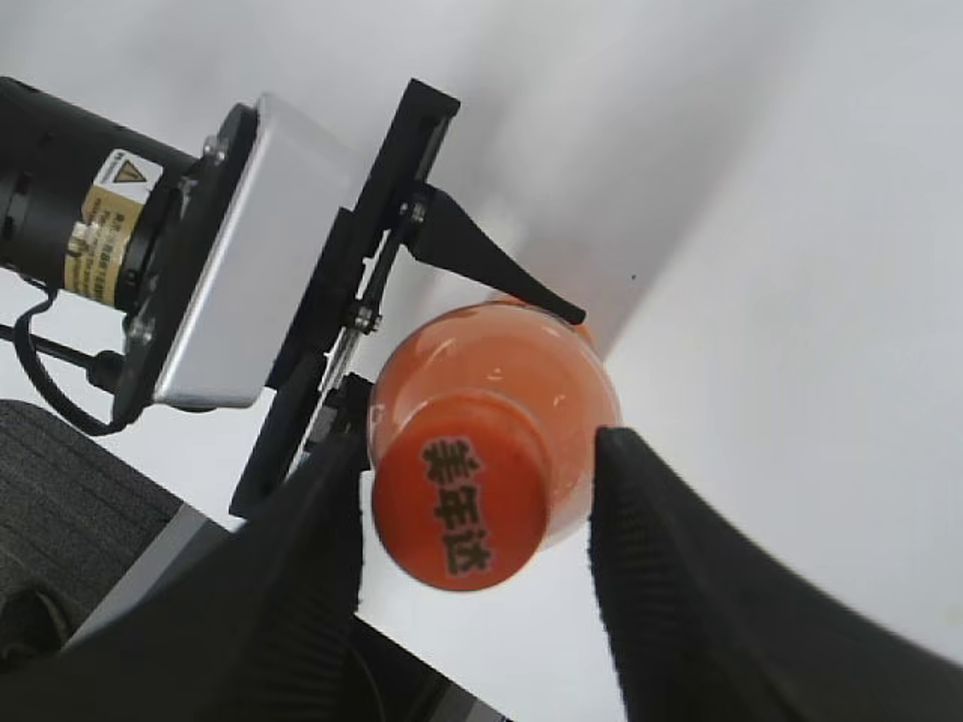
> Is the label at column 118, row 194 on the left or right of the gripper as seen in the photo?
left
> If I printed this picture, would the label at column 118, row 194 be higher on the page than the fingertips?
yes
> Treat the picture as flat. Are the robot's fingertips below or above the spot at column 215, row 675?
above
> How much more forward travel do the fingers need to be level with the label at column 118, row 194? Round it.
5 inches
